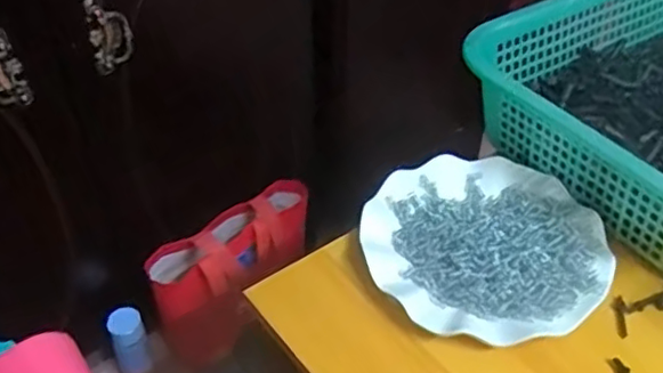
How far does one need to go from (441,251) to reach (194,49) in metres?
0.43

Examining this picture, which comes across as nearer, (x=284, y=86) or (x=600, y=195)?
(x=600, y=195)

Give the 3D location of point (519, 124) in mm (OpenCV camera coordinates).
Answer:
(158, -52, 580)

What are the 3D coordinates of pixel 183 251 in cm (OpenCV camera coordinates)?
(-19.4, 8.5, 90.0)

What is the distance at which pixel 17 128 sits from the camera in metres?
0.74

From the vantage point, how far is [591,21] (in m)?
0.69

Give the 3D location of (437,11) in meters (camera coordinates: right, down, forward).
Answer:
(0.154, -0.253, 0.996)

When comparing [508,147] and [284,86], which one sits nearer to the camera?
[508,147]

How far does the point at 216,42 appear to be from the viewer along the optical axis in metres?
0.82

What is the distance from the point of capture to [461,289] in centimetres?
50.1

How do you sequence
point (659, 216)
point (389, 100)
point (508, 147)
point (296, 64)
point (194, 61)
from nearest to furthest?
point (659, 216)
point (508, 147)
point (194, 61)
point (296, 64)
point (389, 100)

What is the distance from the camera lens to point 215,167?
94.9 cm

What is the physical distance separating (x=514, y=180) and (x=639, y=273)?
0.12 metres

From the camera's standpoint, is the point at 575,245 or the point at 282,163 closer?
the point at 575,245

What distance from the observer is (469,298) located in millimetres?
495

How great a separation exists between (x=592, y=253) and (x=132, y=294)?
2.197 feet

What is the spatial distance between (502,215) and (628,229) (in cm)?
9.3

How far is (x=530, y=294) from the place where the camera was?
1.610ft

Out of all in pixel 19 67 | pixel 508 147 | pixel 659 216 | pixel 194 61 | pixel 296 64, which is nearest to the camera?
pixel 659 216

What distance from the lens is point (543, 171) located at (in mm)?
587

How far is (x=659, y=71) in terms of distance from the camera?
0.65m

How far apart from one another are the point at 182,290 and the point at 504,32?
1.742 ft

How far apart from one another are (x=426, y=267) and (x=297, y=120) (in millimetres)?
510
